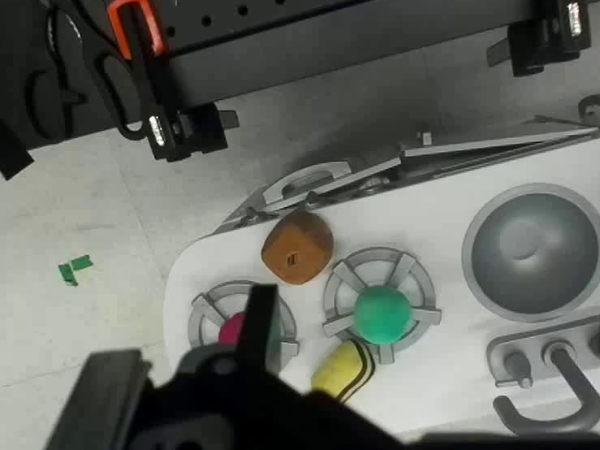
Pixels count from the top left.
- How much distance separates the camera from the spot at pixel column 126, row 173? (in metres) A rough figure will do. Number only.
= 1.2
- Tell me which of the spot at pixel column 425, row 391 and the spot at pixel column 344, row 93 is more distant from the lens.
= spot at pixel column 344, row 93
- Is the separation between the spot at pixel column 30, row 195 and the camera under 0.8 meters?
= No.
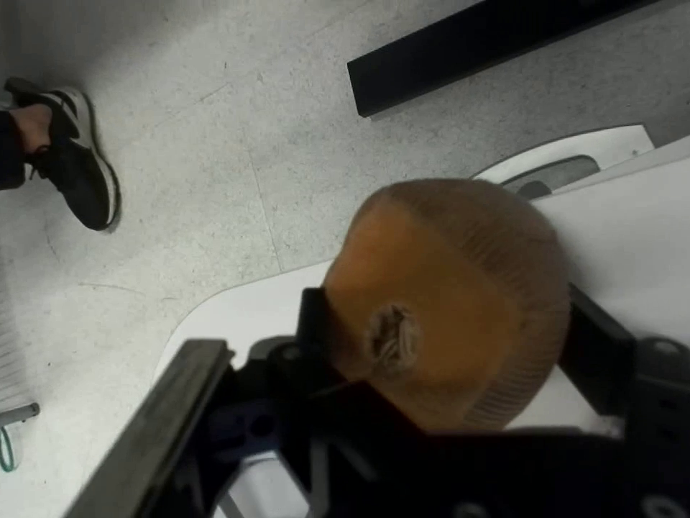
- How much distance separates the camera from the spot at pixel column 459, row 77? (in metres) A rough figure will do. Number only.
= 0.6
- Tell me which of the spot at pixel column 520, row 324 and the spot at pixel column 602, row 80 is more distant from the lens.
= spot at pixel column 602, row 80
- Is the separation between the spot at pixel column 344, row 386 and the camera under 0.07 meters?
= No.
